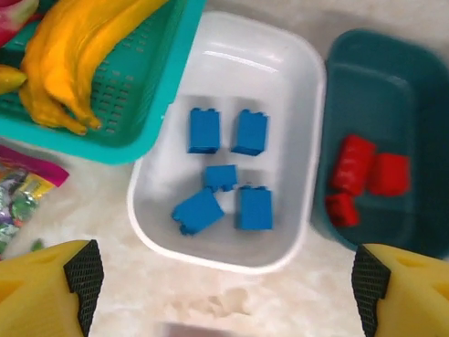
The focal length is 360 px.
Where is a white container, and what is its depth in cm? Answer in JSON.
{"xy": [299, 62], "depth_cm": 39.9}
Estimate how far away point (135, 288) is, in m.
0.343
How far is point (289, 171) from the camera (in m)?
0.381
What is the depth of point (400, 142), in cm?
44.8
